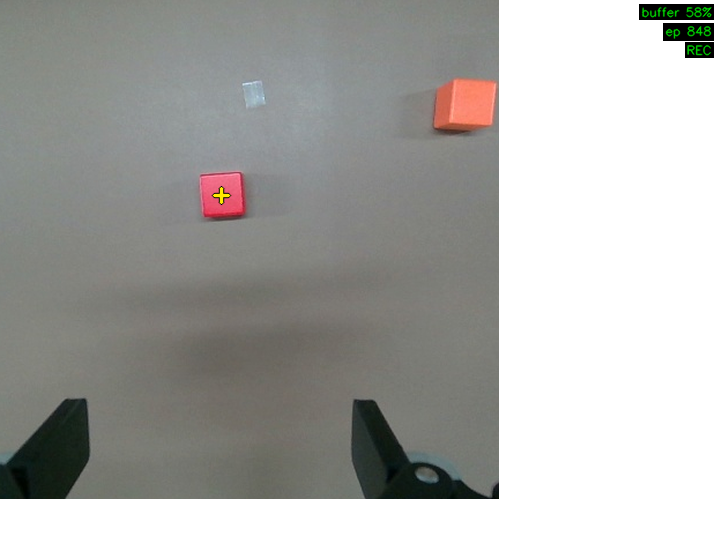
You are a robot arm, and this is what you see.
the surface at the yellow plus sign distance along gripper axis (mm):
356
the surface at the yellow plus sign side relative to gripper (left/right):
left
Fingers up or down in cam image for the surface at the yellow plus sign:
up
